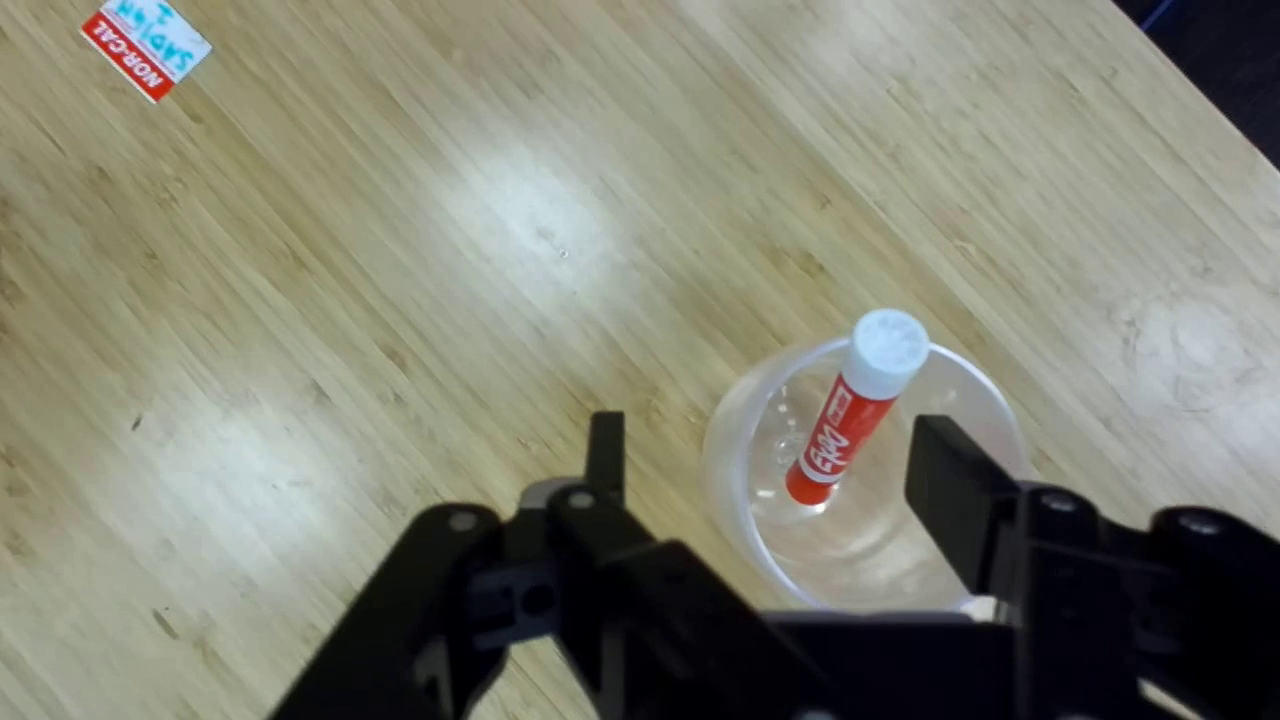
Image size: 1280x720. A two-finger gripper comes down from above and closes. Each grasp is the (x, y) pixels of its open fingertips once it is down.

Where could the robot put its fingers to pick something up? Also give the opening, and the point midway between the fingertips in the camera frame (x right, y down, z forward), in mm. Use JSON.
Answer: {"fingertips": [[842, 501], [908, 252]], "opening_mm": 72, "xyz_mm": [66, 3, 204]}

